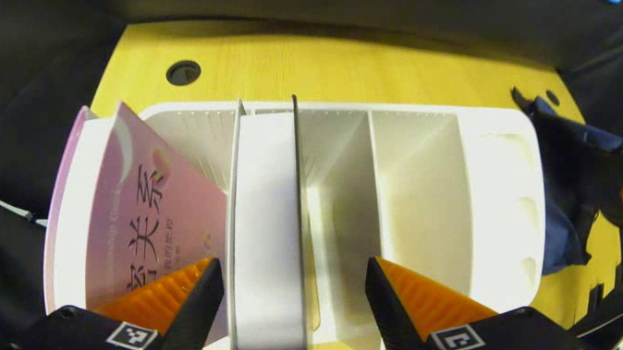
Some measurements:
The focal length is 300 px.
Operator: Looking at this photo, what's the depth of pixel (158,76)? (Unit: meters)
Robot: ~0.364 meters
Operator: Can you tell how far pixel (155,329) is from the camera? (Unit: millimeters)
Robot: ~77 millimeters
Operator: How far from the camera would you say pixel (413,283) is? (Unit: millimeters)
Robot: ~120 millimeters
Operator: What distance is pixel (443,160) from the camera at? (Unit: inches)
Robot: ~10.2 inches
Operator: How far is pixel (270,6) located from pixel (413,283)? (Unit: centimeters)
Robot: ~43.9 centimeters
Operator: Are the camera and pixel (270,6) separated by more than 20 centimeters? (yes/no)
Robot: yes
